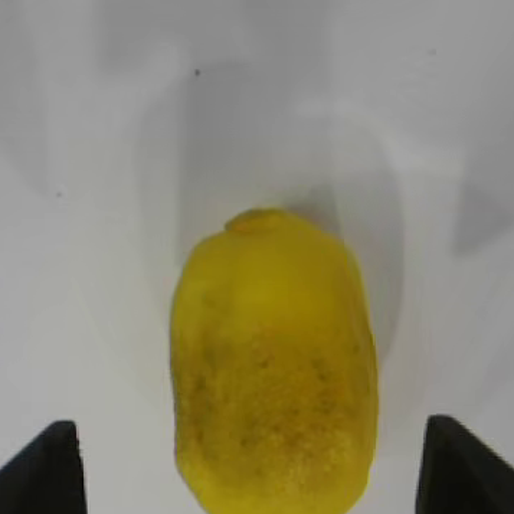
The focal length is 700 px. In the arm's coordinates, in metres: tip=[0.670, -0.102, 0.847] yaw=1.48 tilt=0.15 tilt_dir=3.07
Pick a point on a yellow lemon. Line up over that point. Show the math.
Yellow lemon: at (274, 375)
Where the gripper would land: (247, 450)
Gap right in the picture ≈ 0.005 m
Gap up in the picture ≈ 0.014 m
Picture right, in the arm's axes = (cos(yaw), sin(yaw)) = (cos(1.48), sin(1.48)) = (0.091, 0.996)
Picture up, in the arm's axes = (-sin(yaw), cos(yaw)) = (-0.996, 0.091)
Move = gap right × picture right + gap up × picture up = 0.005 × (0.091, 0.996) + 0.014 × (-0.996, 0.091) = (-0.013, 0.006) m
Goal = tip + move = (0.670, -0.102) + (-0.013, 0.006) = (0.657, -0.096) m
Length of the move = √((-0.013)² + 0.006²) = 0.014 m
Lined up before the move (within 0.02 m)? 0.014 < 0.02, so yes
